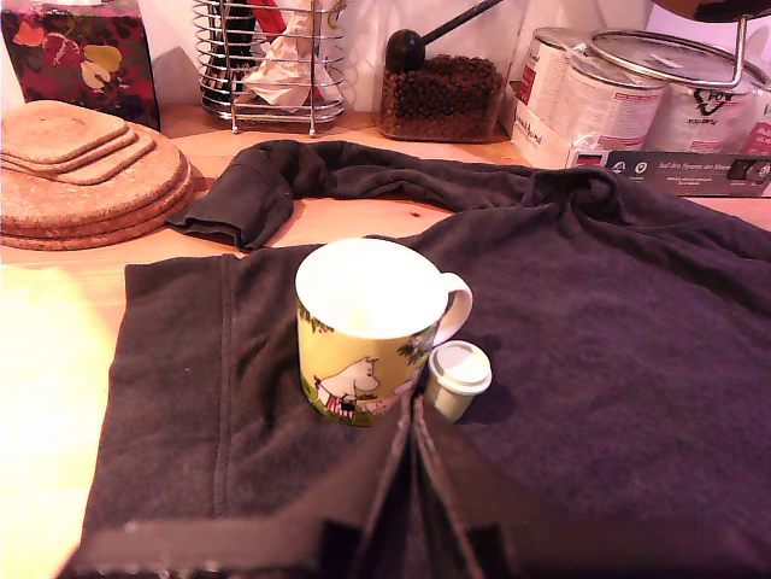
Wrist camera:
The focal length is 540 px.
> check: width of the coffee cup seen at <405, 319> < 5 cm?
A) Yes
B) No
B
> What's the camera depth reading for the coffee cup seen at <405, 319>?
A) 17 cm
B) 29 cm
B
